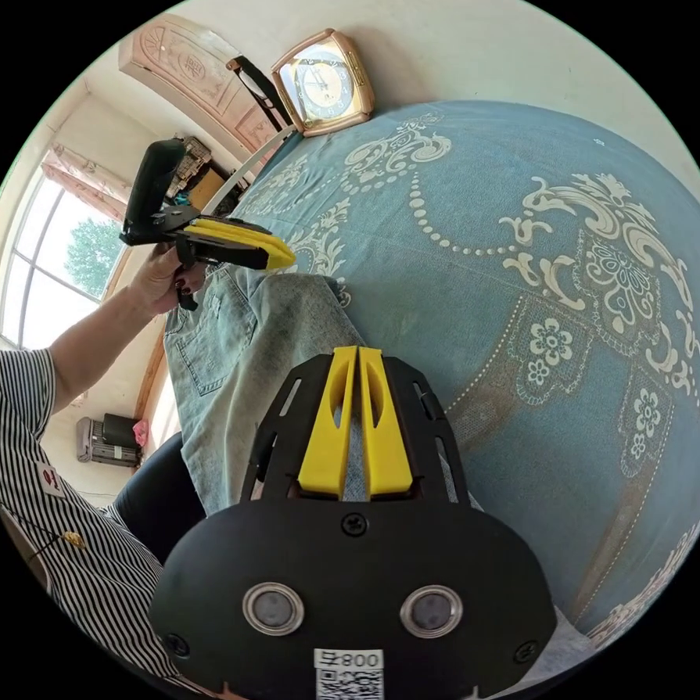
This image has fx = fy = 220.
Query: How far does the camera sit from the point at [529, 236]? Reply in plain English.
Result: The distance between the lens and the point at [529, 236] is 145 millimetres.
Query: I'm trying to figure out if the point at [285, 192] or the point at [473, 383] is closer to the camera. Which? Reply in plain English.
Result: Of the point at [285, 192] and the point at [473, 383], the lower depth value goes to the point at [473, 383].
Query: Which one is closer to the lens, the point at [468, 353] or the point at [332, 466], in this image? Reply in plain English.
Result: In the comparison between the point at [468, 353] and the point at [332, 466], the closer to the camera is the point at [332, 466].
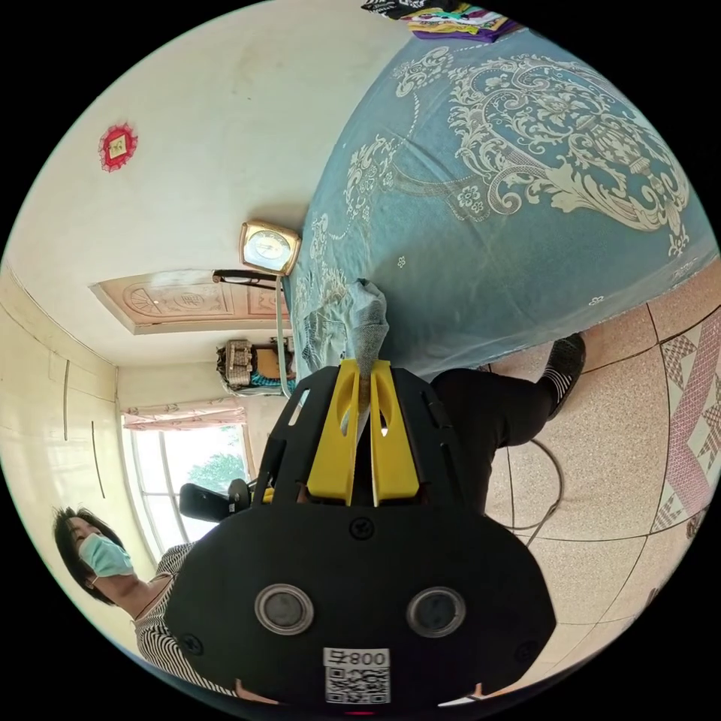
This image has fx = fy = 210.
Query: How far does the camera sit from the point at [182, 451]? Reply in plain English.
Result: The distance between the lens and the point at [182, 451] is 2291 millimetres.
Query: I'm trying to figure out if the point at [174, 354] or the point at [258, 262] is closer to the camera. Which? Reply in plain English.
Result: Of the point at [174, 354] and the point at [258, 262], the lower depth value goes to the point at [258, 262].
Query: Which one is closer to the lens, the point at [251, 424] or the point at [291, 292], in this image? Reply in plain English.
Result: In the comparison between the point at [251, 424] and the point at [291, 292], the closer to the camera is the point at [291, 292].
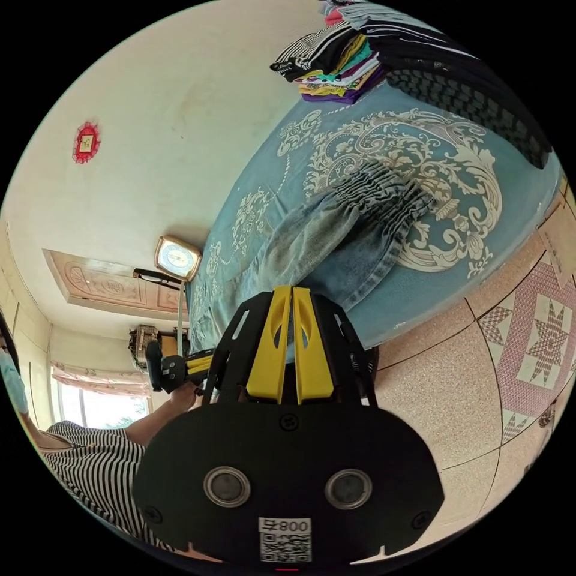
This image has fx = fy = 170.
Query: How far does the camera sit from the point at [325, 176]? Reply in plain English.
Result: The distance between the lens and the point at [325, 176] is 315 millimetres.
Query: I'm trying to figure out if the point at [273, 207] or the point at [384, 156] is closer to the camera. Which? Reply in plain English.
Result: Of the point at [273, 207] and the point at [384, 156], the lower depth value goes to the point at [384, 156].
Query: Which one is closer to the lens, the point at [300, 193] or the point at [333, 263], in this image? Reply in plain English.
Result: In the comparison between the point at [300, 193] and the point at [333, 263], the closer to the camera is the point at [333, 263].
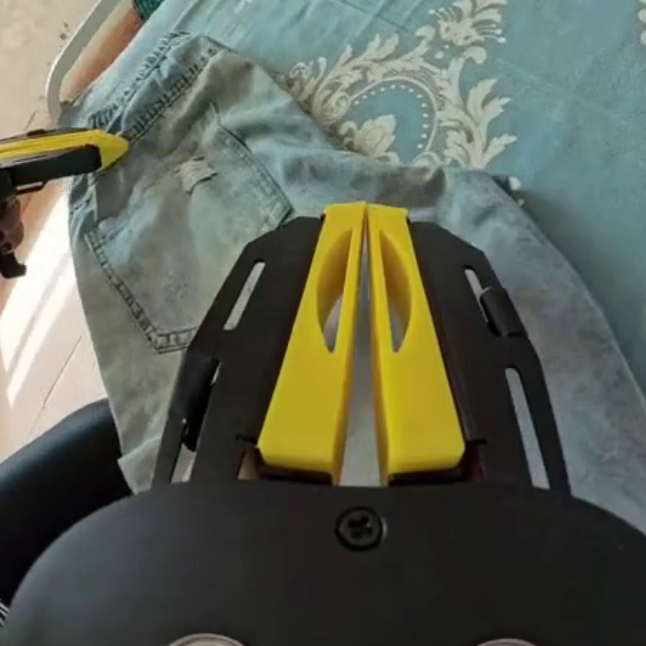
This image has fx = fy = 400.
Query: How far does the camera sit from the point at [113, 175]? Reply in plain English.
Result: The distance between the lens and the point at [113, 175] is 352 millimetres.
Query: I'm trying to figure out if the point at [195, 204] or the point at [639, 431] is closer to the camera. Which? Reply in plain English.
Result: Of the point at [195, 204] and the point at [639, 431], the lower depth value goes to the point at [639, 431].
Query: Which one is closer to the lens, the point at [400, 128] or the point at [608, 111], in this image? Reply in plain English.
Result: In the comparison between the point at [400, 128] and the point at [608, 111], the closer to the camera is the point at [608, 111].
